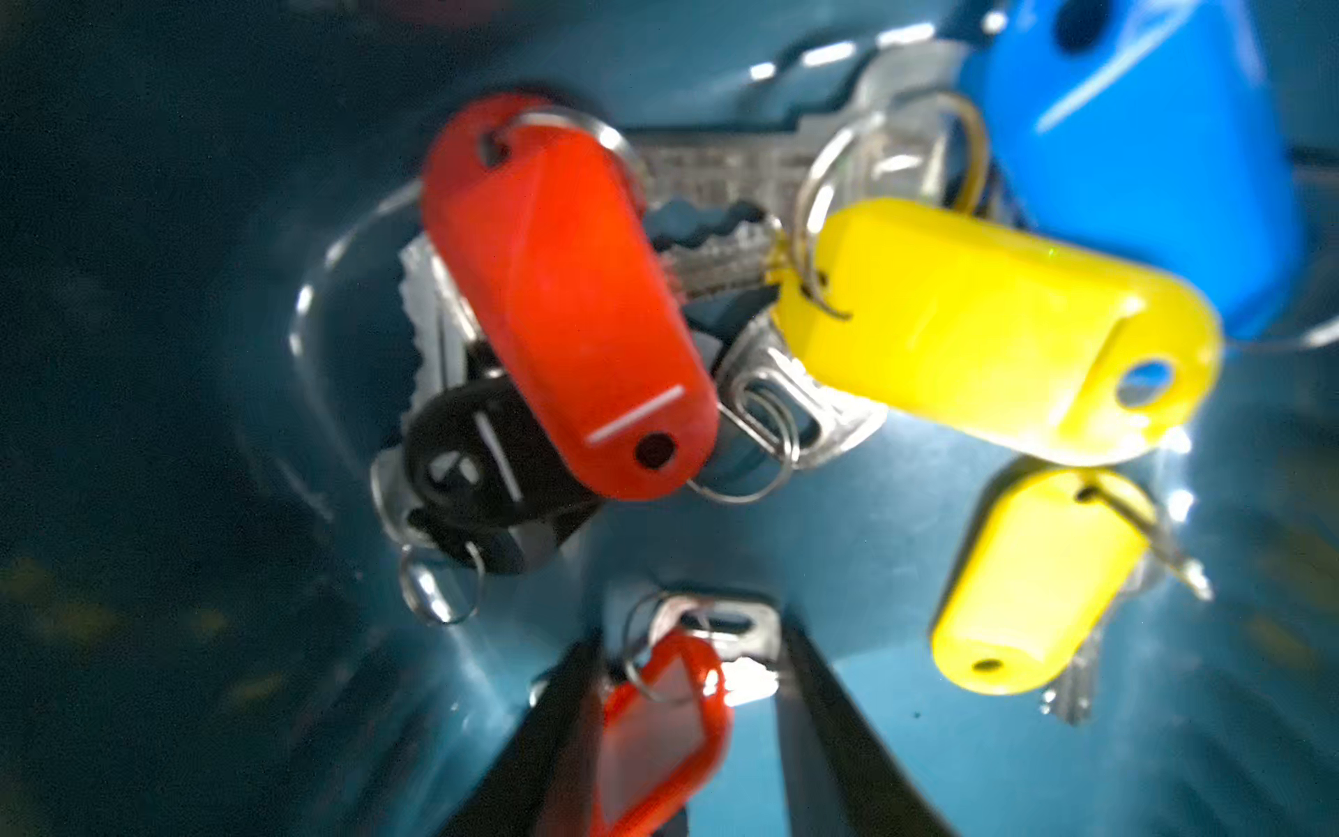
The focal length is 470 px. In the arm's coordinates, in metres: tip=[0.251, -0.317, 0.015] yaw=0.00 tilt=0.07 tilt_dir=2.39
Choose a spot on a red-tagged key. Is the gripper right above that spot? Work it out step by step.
Red-tagged key: at (667, 732)
Spot straight below the gripper: (679, 669)
Error right in the image ≈ -0.002 m
Error up in the image ≈ 0.003 m
Image right, in the arm's axes = (cos(yaw), sin(yaw)) = (cos(0.00), sin(0.00)) = (1.000, 0.000)
Image up, in the arm's axes = (-sin(yaw), cos(yaw)) = (0.000, 1.000)
Move = error right · image right + error up · image up = -0.002 · (1.000, 0.000) + 0.003 · (0.000, 1.000) = (-0.002, 0.003) m
Goal = tip + move = (0.251, -0.317) + (-0.002, 0.003) = (0.249, -0.314) m
Distance to move = √((-0.002)² + 0.003²) = 0.004 m
Lined up (within 0.02 m)? 0.004 < 0.02, so yes
